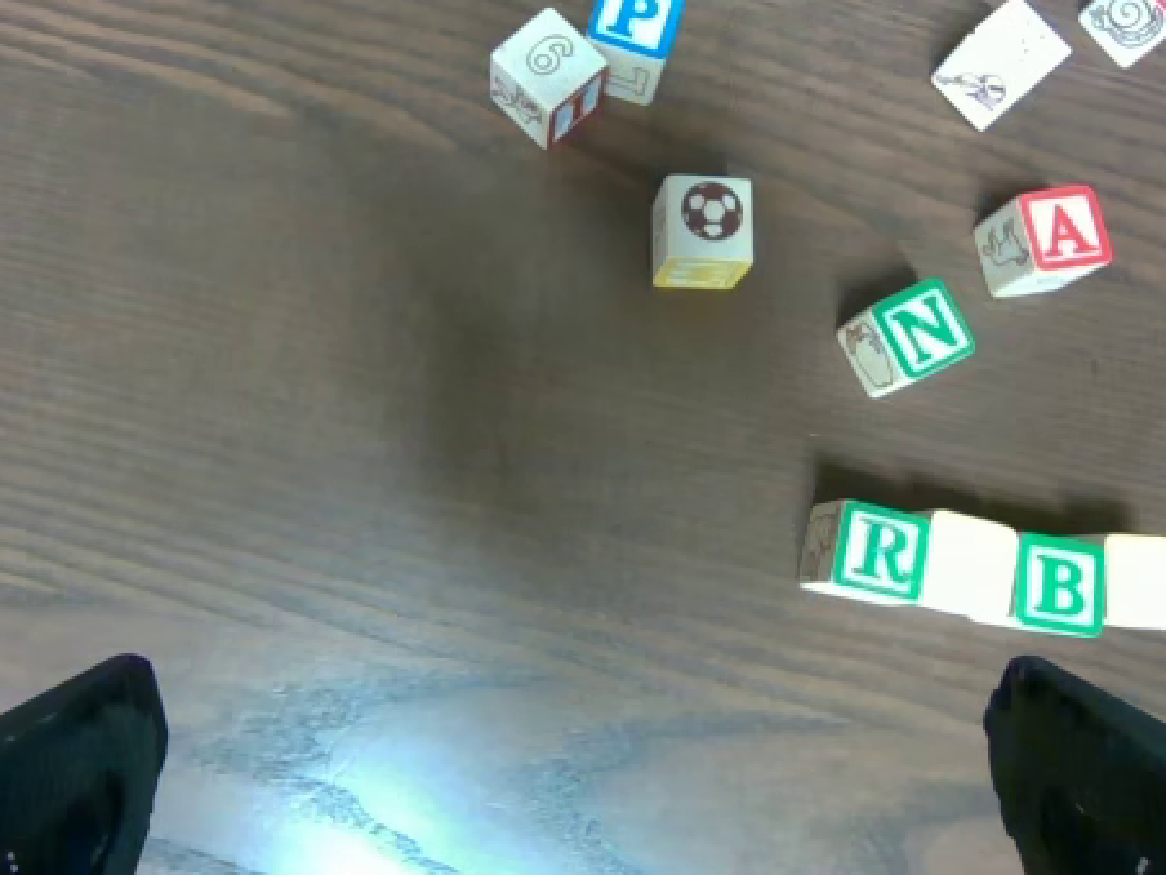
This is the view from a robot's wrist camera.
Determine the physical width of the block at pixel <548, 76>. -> 3.7 cm.
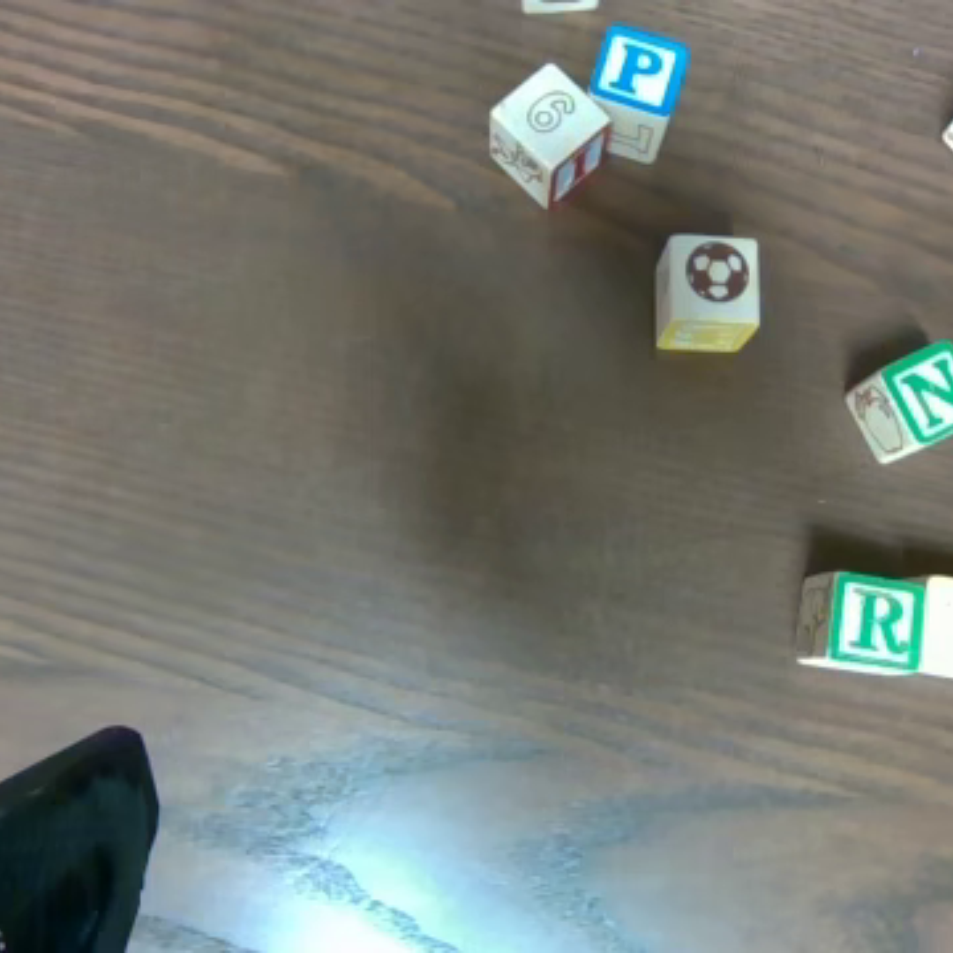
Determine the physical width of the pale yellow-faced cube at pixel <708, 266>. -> 3.3 cm.
